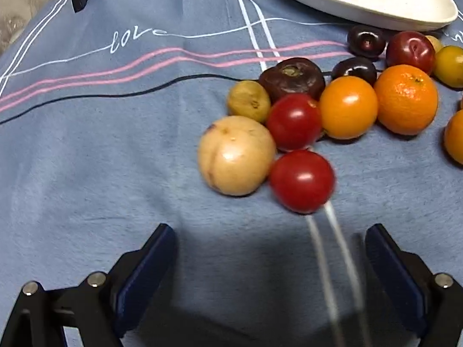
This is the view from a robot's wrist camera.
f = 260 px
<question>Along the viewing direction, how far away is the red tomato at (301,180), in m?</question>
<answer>0.117 m</answer>
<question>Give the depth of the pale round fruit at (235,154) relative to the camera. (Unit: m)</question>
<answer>0.120 m</answer>
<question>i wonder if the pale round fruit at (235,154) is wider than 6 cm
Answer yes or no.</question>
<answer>No</answer>
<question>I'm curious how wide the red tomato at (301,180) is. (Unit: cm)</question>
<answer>3.1 cm</answer>
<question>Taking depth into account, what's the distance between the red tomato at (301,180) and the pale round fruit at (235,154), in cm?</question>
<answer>3.2 cm</answer>
